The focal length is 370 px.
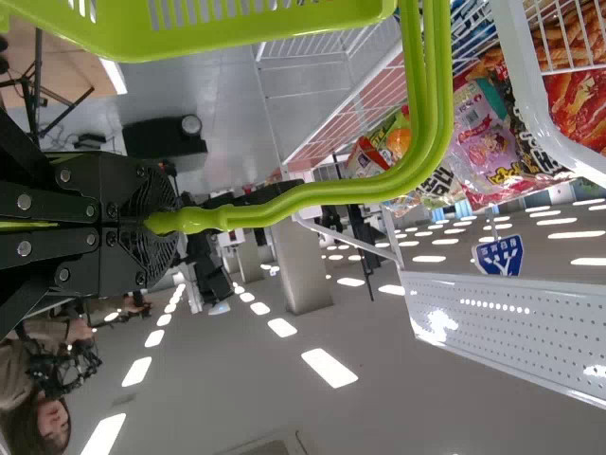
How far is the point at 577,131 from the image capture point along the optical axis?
1.439 feet

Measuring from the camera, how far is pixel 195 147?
9.453 ft

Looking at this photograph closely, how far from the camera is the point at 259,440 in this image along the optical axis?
306.5 centimetres

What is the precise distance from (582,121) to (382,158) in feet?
1.387

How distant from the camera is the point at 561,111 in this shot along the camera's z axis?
43.7cm

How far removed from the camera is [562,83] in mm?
424

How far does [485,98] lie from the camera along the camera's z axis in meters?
0.508

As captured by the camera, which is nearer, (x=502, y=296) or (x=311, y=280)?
(x=502, y=296)

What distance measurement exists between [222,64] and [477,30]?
205.9 cm

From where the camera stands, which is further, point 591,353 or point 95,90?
point 95,90

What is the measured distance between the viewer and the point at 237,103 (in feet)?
9.675

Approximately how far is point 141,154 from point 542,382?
2797 millimetres

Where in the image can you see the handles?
(312, 194)

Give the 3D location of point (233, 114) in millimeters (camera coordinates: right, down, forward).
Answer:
(-582, -927, 3139)

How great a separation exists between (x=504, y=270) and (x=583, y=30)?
2902mm

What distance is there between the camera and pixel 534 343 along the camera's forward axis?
0.638 meters

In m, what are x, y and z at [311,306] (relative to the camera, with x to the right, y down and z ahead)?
(0.177, 1.524, 6.861)

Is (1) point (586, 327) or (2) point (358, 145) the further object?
(2) point (358, 145)
